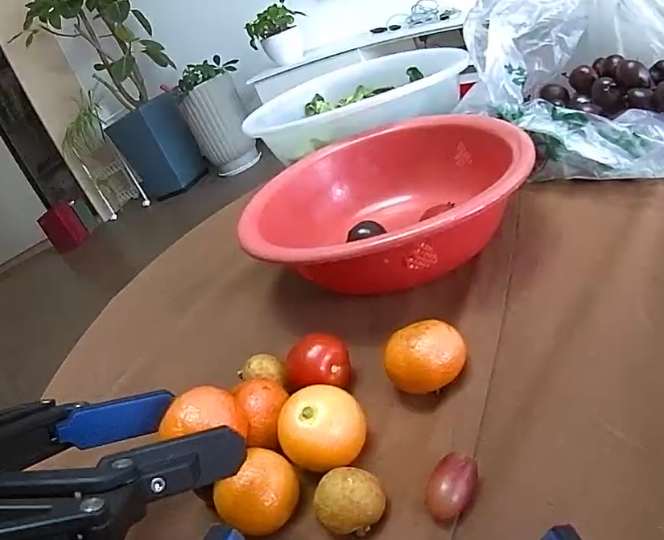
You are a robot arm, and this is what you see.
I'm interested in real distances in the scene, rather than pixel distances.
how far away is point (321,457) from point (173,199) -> roughly 259.9 cm
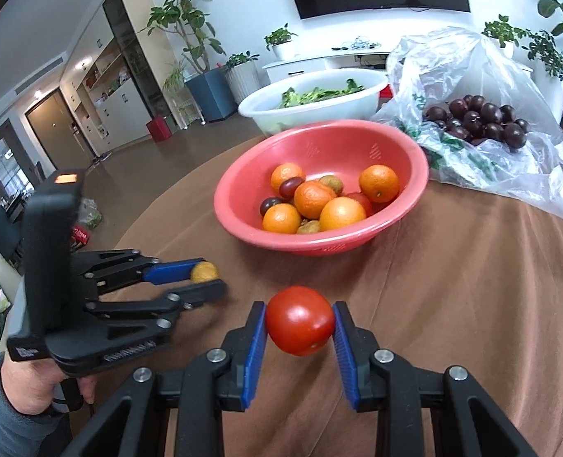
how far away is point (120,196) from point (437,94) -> roughly 239.9 cm
